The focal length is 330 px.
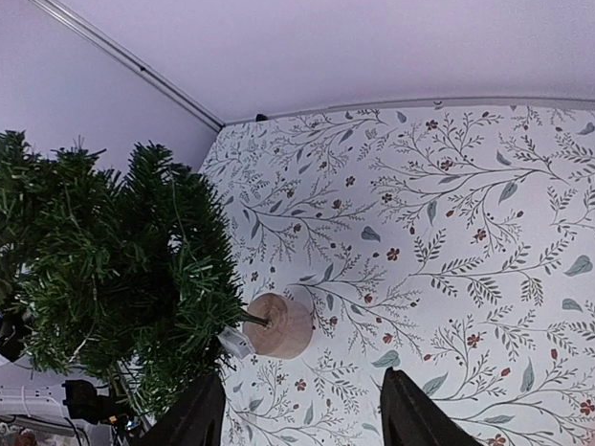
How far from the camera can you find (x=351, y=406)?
0.325m

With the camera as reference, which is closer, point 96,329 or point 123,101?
point 96,329

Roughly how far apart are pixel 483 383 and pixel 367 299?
168 millimetres

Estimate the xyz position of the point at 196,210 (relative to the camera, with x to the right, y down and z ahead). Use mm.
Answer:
(-79, -10, 246)

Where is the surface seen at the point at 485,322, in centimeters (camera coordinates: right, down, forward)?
(18.6, 9.8, 27.7)

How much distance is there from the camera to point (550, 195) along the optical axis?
0.908 ft

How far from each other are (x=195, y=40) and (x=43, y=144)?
0.439 m

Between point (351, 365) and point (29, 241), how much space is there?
0.341m

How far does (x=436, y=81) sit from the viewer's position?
1.364 feet

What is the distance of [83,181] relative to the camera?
7.83 inches

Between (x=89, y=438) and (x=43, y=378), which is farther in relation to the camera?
(x=89, y=438)

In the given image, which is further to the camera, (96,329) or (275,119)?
(275,119)

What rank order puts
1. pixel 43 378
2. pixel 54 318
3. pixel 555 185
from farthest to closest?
pixel 43 378 → pixel 555 185 → pixel 54 318

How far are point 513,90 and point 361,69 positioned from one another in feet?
0.765

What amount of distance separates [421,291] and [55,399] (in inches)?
27.97

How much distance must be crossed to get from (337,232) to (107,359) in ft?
1.084

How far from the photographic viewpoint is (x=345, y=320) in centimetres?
38.2

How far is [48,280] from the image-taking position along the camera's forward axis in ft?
0.542

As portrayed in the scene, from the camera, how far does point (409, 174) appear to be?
41.2 cm

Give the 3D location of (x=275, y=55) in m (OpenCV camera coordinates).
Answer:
(-0.037, -0.291, 0.518)

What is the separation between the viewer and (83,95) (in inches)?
25.20

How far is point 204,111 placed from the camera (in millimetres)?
854

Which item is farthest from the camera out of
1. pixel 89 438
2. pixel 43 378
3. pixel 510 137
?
pixel 89 438
